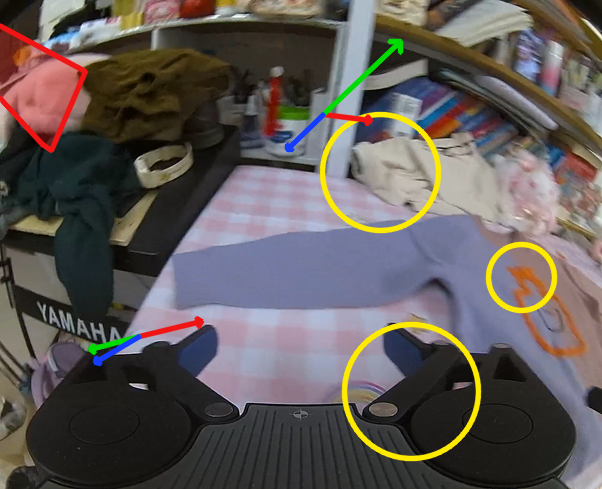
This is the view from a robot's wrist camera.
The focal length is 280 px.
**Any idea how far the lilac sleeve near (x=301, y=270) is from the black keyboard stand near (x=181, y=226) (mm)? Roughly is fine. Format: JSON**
{"answer_mm": 158}

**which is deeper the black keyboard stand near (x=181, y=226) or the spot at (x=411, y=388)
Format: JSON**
{"answer": "black keyboard stand near (x=181, y=226)"}

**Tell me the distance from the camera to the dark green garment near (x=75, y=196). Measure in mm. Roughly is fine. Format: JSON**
{"answer_mm": 250}

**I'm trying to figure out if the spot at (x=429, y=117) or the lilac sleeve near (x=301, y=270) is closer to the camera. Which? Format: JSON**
{"answer": "lilac sleeve near (x=301, y=270)"}

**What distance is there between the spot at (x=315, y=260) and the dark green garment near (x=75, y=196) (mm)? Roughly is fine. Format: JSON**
{"answer_mm": 304}

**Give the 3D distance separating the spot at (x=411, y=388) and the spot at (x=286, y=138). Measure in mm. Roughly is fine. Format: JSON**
{"answer_mm": 547}

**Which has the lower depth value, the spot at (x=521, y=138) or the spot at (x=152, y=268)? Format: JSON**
{"answer": "spot at (x=152, y=268)"}

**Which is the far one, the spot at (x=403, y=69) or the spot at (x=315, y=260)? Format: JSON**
{"answer": "spot at (x=403, y=69)"}

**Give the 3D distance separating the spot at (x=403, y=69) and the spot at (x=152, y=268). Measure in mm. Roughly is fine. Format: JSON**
{"answer_mm": 534}

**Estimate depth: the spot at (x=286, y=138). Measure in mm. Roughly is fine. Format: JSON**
{"answer_mm": 533}

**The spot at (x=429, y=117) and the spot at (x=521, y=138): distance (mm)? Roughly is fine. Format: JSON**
{"answer_mm": 277}

